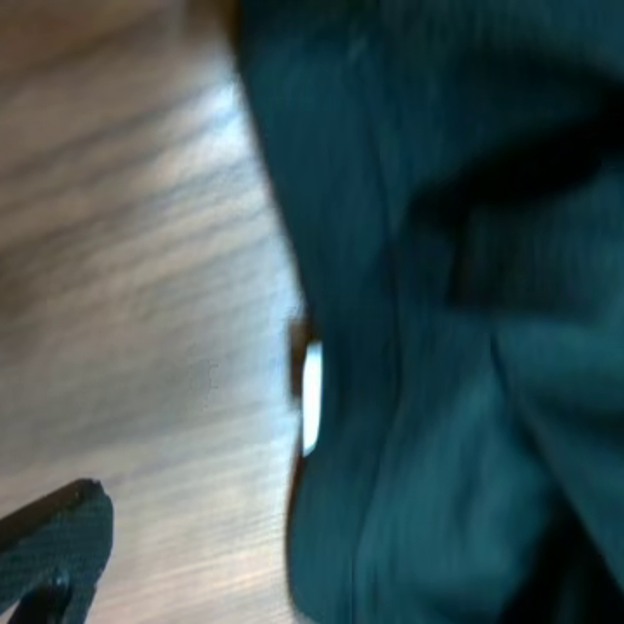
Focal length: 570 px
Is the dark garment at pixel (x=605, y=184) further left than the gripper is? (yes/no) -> No.
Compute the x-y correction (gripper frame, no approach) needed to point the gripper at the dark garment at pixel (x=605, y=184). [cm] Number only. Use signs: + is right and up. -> [4.3, 4.7]
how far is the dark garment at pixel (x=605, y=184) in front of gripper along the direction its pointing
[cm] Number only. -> 3.5
